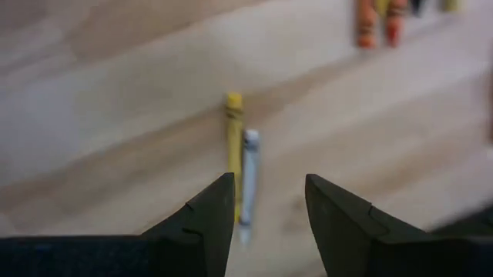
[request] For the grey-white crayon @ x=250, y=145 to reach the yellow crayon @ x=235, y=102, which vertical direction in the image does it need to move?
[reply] Up
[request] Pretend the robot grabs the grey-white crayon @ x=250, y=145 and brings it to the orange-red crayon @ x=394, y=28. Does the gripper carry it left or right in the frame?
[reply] Right
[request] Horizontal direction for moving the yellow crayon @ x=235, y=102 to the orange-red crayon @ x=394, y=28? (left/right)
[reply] Right
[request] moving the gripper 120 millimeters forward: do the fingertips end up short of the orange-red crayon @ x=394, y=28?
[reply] No
